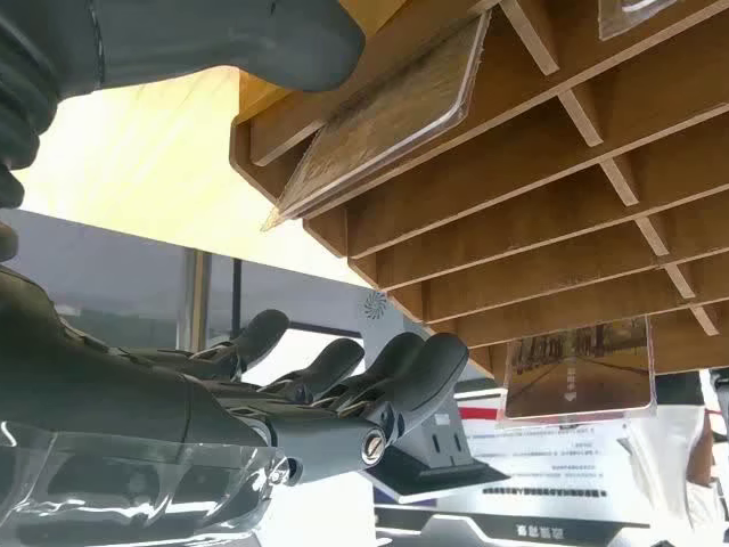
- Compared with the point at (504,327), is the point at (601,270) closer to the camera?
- yes
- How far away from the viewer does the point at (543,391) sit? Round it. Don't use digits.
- twenty centimetres
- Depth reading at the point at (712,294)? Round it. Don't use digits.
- seventeen centimetres
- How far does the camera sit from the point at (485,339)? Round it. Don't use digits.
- twenty-three centimetres
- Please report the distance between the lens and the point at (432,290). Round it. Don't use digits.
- twenty-three centimetres
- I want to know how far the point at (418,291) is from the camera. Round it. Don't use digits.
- twenty-three centimetres
